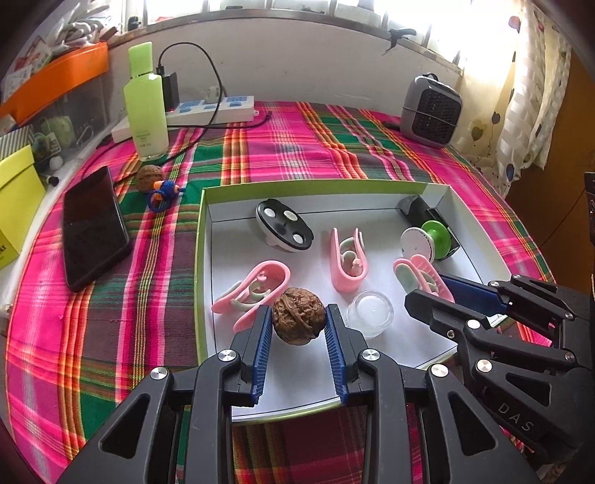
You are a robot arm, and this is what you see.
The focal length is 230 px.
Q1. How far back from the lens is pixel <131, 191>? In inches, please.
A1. 7.6

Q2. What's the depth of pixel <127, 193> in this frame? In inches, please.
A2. 7.5

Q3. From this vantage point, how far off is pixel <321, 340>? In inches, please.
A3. 5.1

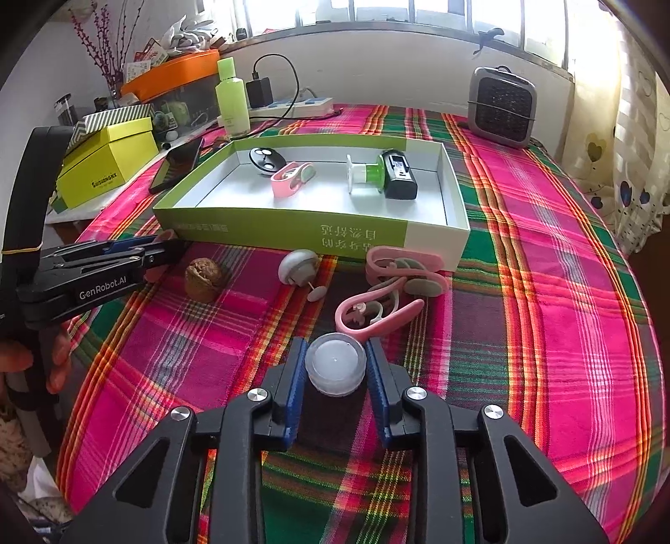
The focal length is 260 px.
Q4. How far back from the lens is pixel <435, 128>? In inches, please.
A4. 14.0

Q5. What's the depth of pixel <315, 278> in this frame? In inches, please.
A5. 6.4

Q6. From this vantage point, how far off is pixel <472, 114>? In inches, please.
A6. 12.4

